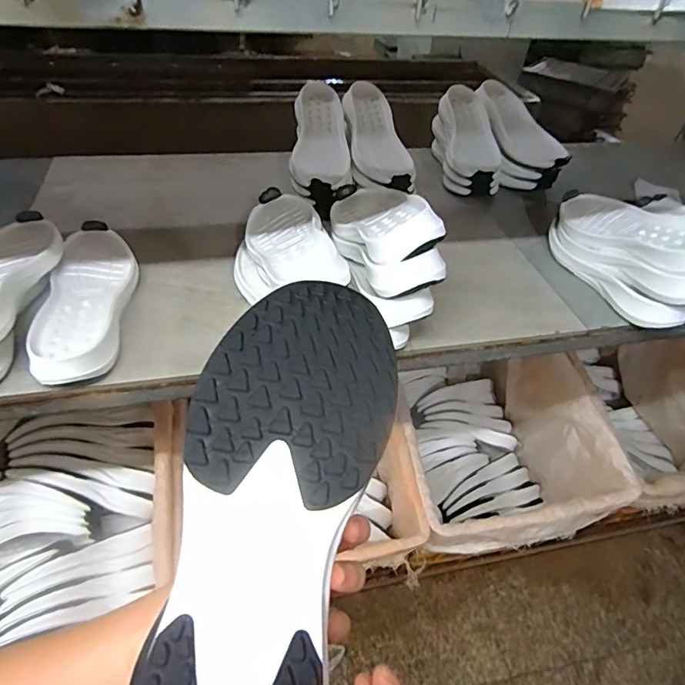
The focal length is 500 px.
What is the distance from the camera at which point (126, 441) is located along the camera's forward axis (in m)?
1.019

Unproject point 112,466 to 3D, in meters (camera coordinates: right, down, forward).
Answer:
(-0.459, 0.247, 0.993)

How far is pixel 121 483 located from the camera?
978 millimetres

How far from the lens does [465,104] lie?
103.2cm

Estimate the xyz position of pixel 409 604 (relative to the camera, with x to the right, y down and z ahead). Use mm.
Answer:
(180, 702, 1332)

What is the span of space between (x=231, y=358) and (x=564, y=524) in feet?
3.124

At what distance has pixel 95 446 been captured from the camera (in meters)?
0.997

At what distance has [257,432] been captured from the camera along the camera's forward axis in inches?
10.56

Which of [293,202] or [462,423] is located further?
[462,423]

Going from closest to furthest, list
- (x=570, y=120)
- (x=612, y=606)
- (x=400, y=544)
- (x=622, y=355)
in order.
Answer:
1. (x=400, y=544)
2. (x=612, y=606)
3. (x=622, y=355)
4. (x=570, y=120)

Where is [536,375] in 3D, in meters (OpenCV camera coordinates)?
(0.520, 0.088, 1.330)

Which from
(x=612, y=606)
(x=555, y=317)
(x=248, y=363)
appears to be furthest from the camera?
(x=612, y=606)

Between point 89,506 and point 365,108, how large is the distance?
0.938 metres

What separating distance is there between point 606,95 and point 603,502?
1.922 meters

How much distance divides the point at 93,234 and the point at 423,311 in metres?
0.510

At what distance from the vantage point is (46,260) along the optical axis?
64.8 cm

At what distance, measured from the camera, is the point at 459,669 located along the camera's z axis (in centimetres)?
122.8

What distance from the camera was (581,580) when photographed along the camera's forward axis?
143.4cm

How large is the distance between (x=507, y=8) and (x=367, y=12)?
0.372 feet

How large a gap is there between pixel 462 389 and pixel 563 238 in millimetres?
692

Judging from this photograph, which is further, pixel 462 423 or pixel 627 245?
pixel 462 423

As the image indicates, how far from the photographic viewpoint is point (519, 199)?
0.981m

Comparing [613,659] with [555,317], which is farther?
[613,659]
